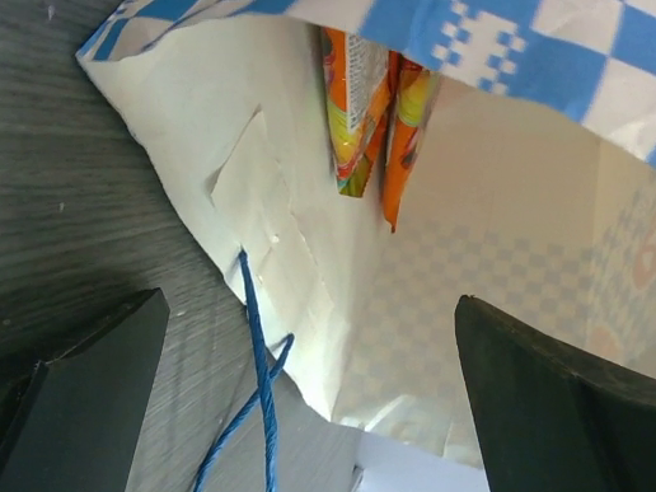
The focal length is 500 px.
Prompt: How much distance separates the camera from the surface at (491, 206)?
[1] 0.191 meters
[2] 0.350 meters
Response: 2

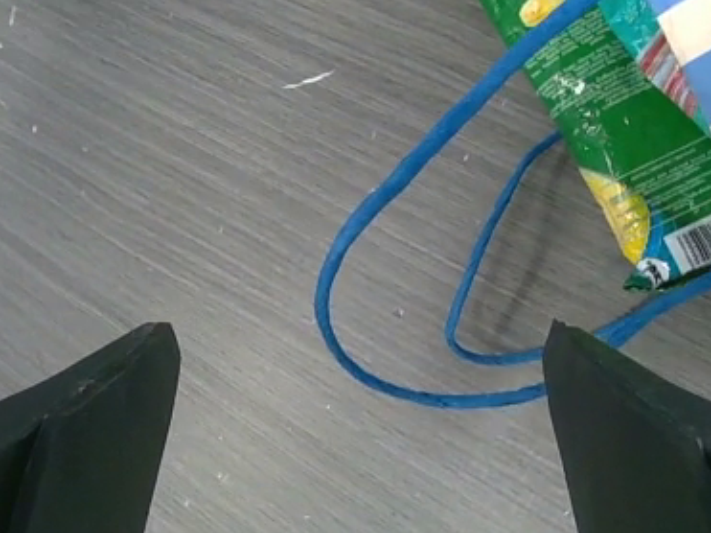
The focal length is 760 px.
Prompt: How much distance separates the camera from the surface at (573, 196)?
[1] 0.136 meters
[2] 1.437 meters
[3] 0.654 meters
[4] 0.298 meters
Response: 4

